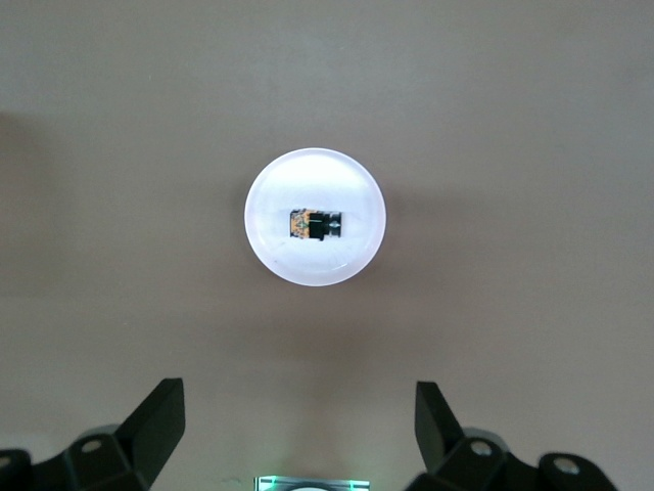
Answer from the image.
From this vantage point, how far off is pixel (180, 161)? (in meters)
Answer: 0.519 meters
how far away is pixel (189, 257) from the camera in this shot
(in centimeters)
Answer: 55.6 centimeters
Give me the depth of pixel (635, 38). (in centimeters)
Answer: 46.9 centimeters
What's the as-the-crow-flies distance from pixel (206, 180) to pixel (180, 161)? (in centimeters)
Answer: 4.2 centimeters
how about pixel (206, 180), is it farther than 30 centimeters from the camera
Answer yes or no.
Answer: yes
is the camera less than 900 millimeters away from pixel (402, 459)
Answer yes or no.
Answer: yes
